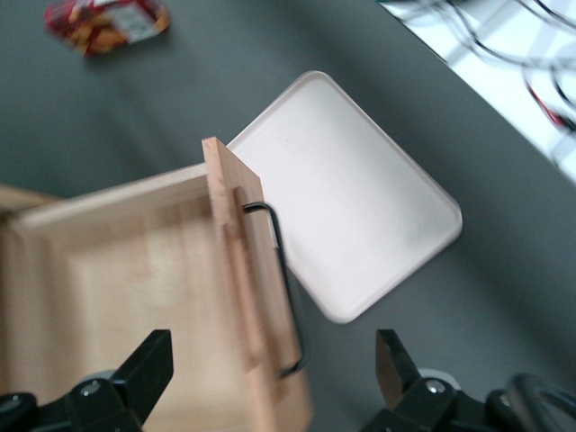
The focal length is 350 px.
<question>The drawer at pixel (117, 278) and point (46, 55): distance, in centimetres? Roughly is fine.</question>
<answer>68cm</answer>
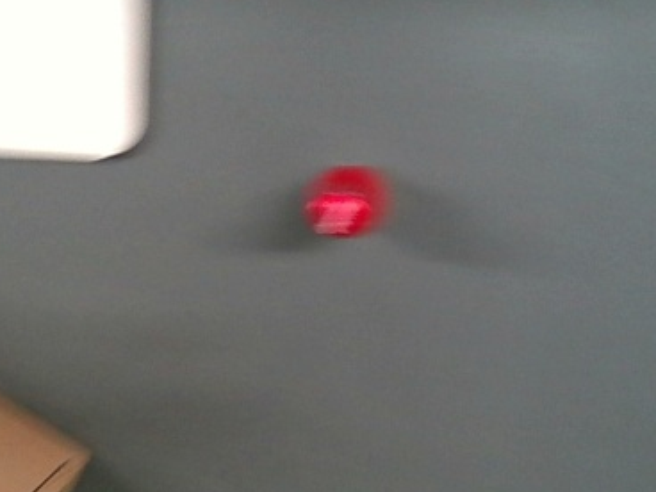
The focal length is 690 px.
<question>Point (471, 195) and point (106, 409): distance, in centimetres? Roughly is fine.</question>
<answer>40cm</answer>
